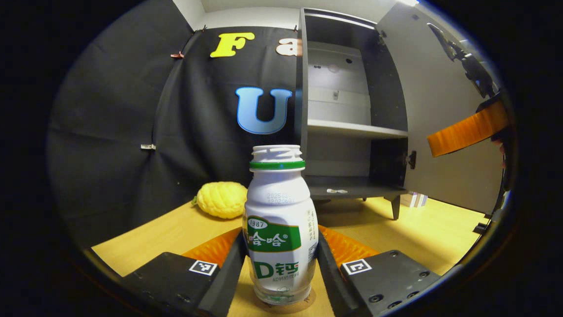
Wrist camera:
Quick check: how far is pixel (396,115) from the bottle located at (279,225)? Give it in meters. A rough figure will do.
0.60 metres

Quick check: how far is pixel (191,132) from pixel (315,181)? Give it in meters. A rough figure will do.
0.70 metres

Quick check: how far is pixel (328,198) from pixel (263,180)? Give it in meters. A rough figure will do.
0.35 metres

